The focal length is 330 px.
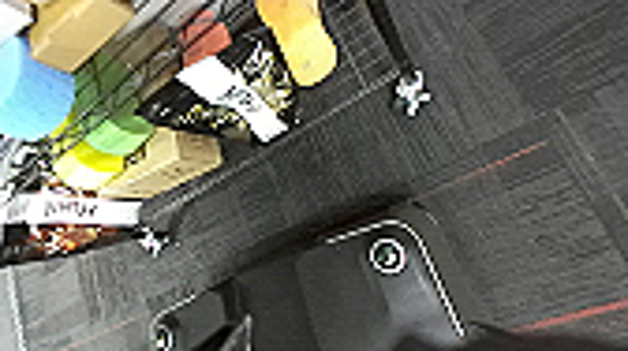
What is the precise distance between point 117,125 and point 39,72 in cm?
21.3

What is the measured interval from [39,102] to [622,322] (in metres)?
1.007

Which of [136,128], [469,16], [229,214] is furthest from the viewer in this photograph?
[229,214]

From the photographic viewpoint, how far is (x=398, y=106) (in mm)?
757

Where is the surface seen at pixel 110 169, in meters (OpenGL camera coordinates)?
(-0.394, 0.017, -0.658)

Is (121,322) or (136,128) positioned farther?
(121,322)

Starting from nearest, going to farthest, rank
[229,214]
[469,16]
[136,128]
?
[136,128] < [469,16] < [229,214]

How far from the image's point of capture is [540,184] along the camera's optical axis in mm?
681

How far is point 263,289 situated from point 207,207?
1.507 feet

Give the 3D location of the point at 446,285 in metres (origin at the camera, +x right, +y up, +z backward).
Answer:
(0.220, -0.166, -0.505)

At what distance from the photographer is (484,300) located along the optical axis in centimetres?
71.4

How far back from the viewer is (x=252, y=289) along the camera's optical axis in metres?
0.691

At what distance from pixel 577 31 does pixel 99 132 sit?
0.958 metres

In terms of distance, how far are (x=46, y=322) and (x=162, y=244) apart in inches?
31.47

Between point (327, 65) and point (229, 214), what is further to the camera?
point (229, 214)

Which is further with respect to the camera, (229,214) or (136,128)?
(229,214)

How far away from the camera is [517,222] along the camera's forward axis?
69.5 cm

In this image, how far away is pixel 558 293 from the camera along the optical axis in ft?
2.156

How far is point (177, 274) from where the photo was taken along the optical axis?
1.087 m

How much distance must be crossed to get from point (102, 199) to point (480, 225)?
34.68 inches

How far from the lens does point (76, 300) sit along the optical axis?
1297 mm

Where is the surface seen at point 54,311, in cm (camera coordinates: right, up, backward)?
(-104.8, -55.9, -135.5)

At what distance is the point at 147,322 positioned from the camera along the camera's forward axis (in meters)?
1.130
